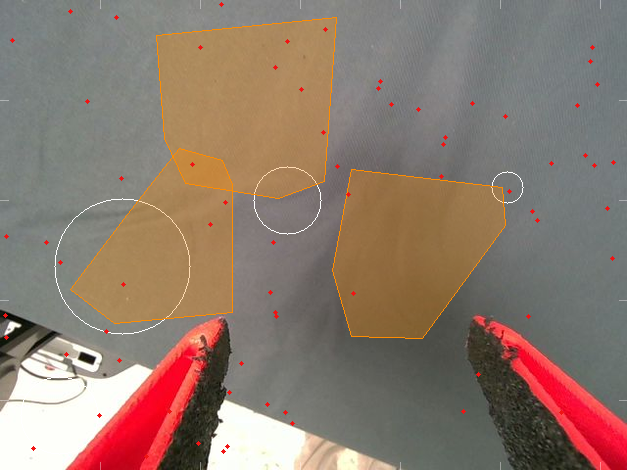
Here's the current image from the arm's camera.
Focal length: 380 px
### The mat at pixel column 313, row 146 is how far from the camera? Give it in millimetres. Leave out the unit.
180

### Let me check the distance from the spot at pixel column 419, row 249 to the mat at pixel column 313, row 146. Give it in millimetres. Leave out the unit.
77

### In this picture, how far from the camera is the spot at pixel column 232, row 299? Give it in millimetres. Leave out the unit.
210

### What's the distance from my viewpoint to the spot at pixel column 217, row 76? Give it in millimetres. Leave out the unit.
167

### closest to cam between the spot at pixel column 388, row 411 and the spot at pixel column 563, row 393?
spot at pixel column 563, row 393

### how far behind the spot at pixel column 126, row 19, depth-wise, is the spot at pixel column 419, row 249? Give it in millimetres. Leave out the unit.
43

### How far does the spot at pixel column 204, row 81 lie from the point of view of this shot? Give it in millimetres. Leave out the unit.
167

